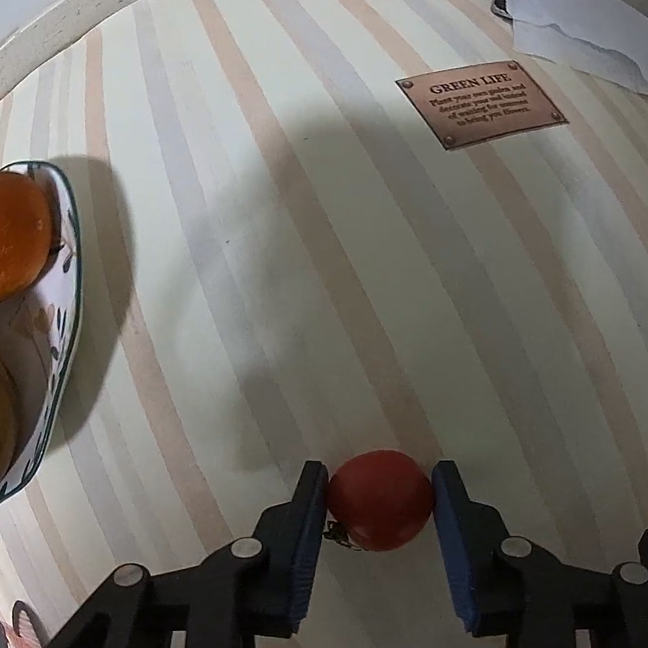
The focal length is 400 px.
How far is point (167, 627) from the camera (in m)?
0.064
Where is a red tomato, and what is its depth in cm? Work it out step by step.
Pixel: (382, 496)
Edge pixels: (344, 527), (420, 467)
Span in pixels = √((420 − 344)² + (527 − 467)²) = 97 px
True span ≈ 2.9 cm
Depth = focal length × true span ÷ span in pixels = 400 × 2.9 ÷ 97 = 12.0 cm
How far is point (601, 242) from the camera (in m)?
0.149
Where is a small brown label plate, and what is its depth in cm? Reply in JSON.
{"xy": [466, 105], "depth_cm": 15.4}
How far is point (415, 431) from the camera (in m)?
0.137
